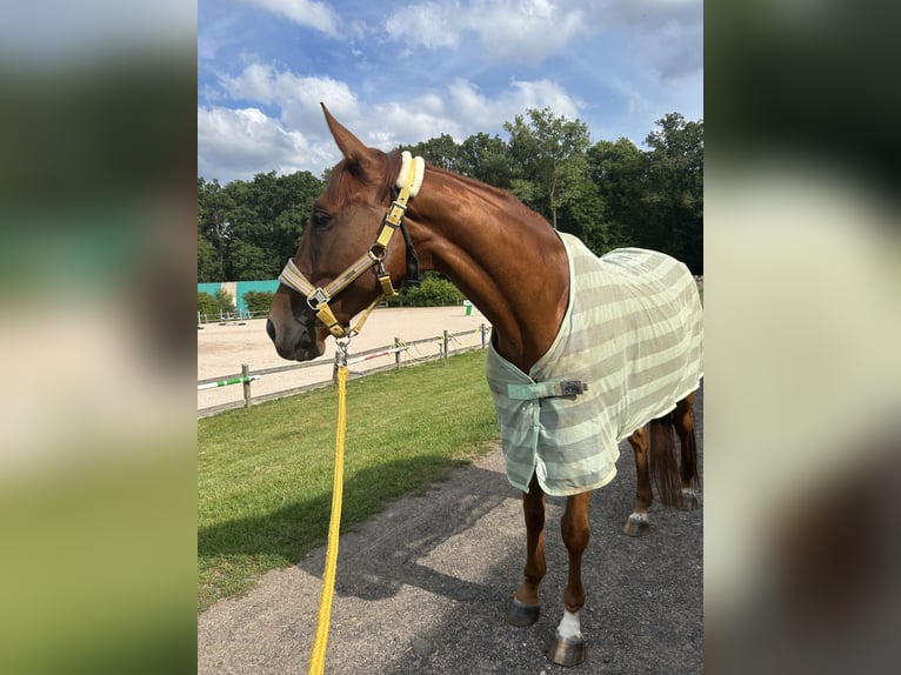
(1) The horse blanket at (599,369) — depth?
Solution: 2.19 metres.
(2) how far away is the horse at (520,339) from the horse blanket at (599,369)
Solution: The distance is about 0.31 metres.
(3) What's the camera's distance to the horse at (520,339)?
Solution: About 2.17 metres from the camera.
